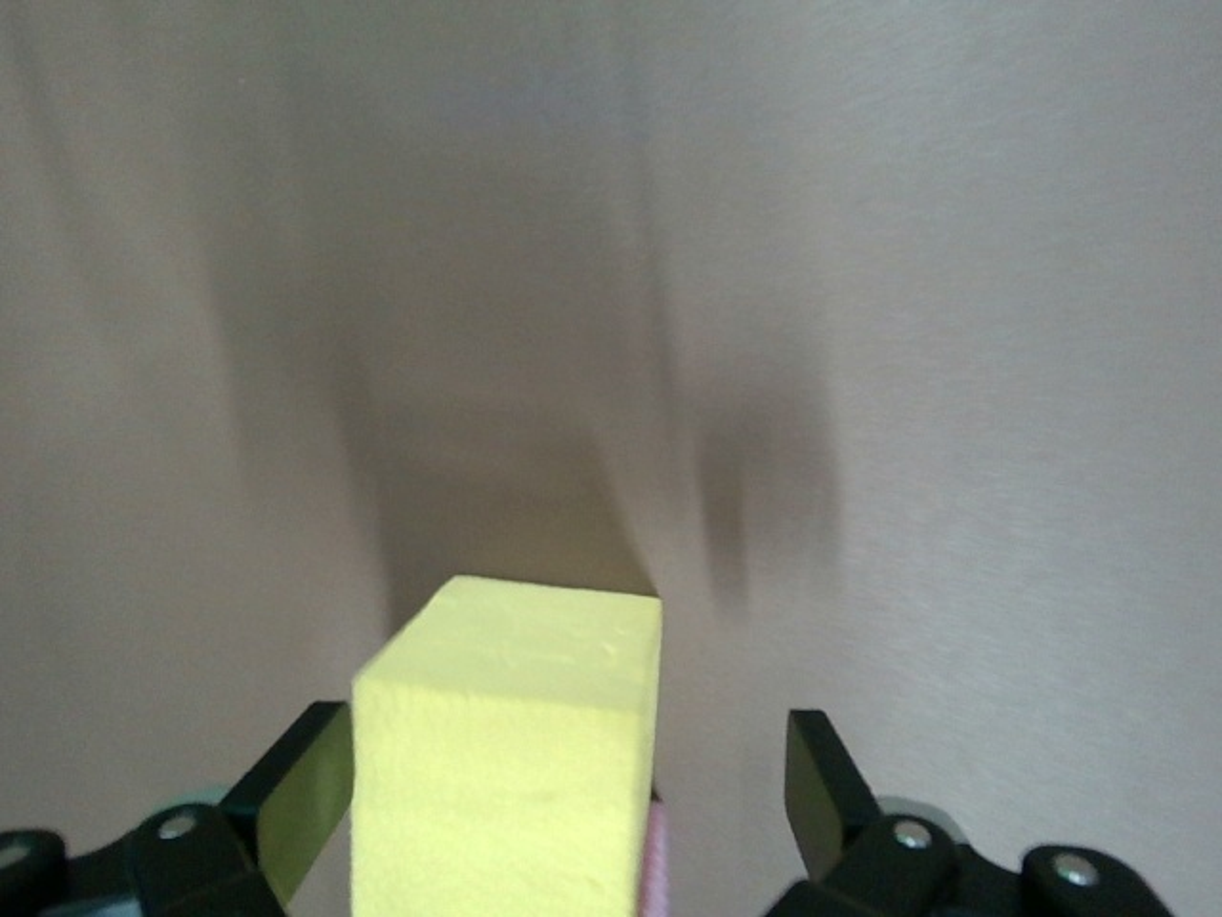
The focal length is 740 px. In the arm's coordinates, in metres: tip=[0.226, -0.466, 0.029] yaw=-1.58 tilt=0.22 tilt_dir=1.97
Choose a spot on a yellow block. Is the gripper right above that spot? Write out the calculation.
Yellow block: at (503, 717)
Going straight down, the gripper lands at: (570, 746)
Gap right in the picture ≈ -0.007 m
Gap up in the picture ≈ 0.018 m
Picture right, in the arm's axes = (cos(yaw), sin(yaw)) = (cos(-1.58), sin(-1.58)) = (-0.009, -1.000)
Picture up, in the arm's axes = (-sin(yaw), cos(yaw)) = (1.000, -0.009)
Move = gap right * picture right + gap up * picture up = -0.007 * (-0.009, -1.000) + 0.018 * (1.000, -0.009) = (0.018, 0.007) m
Goal = tip + move = (0.226, -0.466) + (0.018, 0.007) = (0.244, -0.459) m
Distance to move = sqrt(0.018^2 + 0.007^2) = 0.019 m
Lined up (within 0.02 m)? 0.019 < 0.02, so yes
